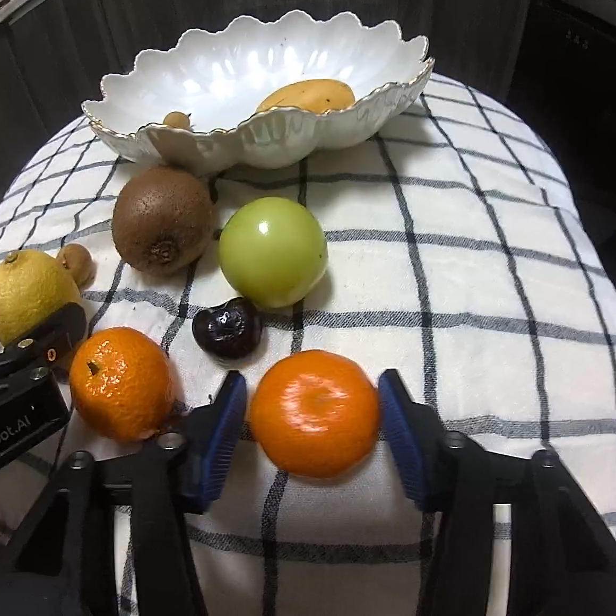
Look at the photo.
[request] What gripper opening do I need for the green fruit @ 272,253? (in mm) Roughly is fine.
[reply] 46
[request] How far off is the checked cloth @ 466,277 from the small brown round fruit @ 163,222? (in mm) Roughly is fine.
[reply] 155
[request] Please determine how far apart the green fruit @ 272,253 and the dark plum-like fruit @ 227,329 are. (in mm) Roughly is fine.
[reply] 35
